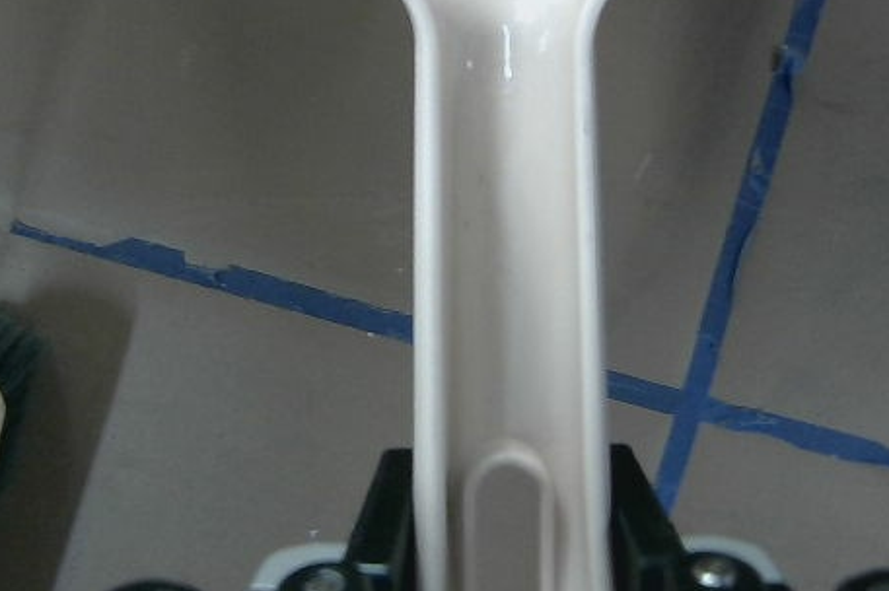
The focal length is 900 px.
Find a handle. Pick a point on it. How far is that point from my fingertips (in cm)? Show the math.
Where the fingertips would meet: pixel (500, 502), depth ≈ 16.0 cm
Handle: pixel (510, 455), depth ≈ 15.3 cm
Forward = object depth - fingertip depth = 15.3 - 16.0 = -0.7 cm
Right of the fingertips ≈ 0.1 cm
Down from the fingertips ≈ -1.1 cm
Distance = √(forward² + right² + down²) = √((-0.7)² + 0.1² + (-1.1)²) = 1.3 cm
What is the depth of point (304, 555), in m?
0.329
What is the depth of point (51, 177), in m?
0.311
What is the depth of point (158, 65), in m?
0.310
